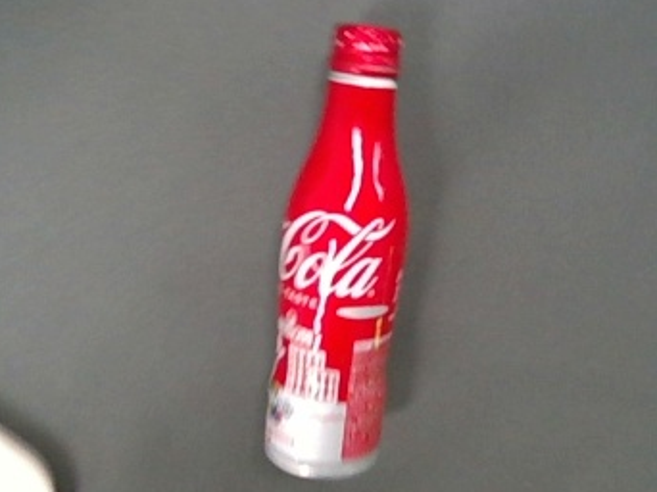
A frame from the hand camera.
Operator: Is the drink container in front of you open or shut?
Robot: It is shut, with its cap on.
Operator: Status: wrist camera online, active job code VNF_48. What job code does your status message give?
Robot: VNF_48
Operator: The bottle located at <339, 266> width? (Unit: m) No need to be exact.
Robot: around 0.05 metres
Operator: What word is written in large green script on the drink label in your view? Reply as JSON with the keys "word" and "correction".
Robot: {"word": "Cola", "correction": "The large script is white, not green."}
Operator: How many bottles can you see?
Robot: You can see one bottle.
